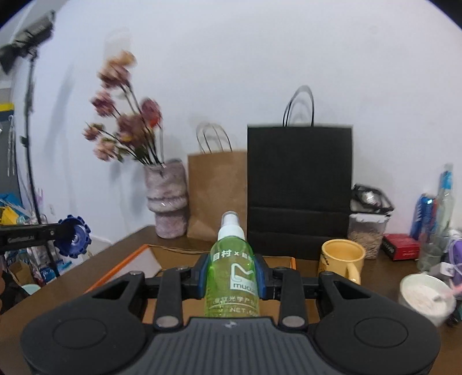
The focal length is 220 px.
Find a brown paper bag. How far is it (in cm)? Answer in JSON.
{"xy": [217, 175], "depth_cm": 60.3}
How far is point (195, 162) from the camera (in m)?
0.64
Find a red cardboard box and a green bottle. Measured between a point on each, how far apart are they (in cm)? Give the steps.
Red cardboard box: at (398, 246), depth ≈ 42.6 cm
Green bottle: at (231, 293), depth ≈ 10.2 cm
Difference in the image plane ≈ 43.4 cm
Depth difference = 42.6 - 10.2 = 32.4 cm
Distance = √(difference in the image plane² + depth difference²) = √(43.4² + 32.4²) = 54.2 cm
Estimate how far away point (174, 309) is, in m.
0.06
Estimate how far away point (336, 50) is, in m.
0.42
